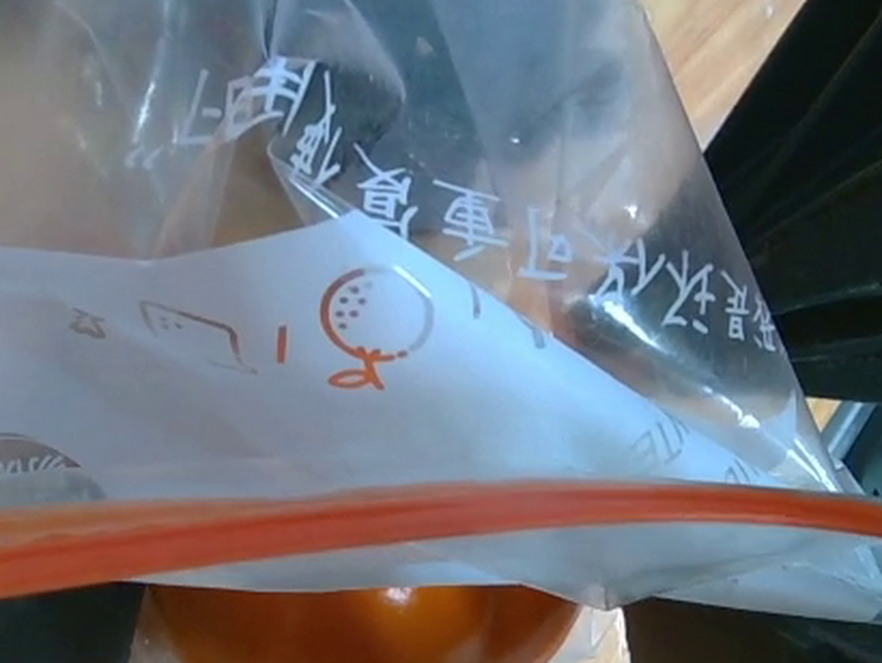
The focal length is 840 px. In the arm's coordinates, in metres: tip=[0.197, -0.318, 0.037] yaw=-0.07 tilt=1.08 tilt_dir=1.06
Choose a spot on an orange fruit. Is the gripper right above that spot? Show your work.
Orange fruit: pixel (362, 657)
Going straight down, the gripper lands at: (381, 493)
Error right in the picture ≈ -0.020 m
Error up in the picture ≈ -0.021 m
Picture right, in the arm's axes = (cos(yaw), sin(yaw)) = (cos(-0.07), sin(-0.07)) = (0.998, -0.070)
Picture up, in the arm's axes = (-sin(yaw), cos(yaw)) = (0.070, 0.998)
Move = error right · picture right + error up · picture up = -0.020 · (0.998, -0.070) + (-0.021) · (0.070, 0.998) = (-0.021, -0.020) m
New position = tip + move = (0.197, -0.318) + (-0.021, -0.020) = (0.176, -0.338) m
Distance to move = √((-0.021)² + (-0.020)²) = 0.029 m
Lined up (within 0.02 m)? 0.029 ≥ 0.02, so no
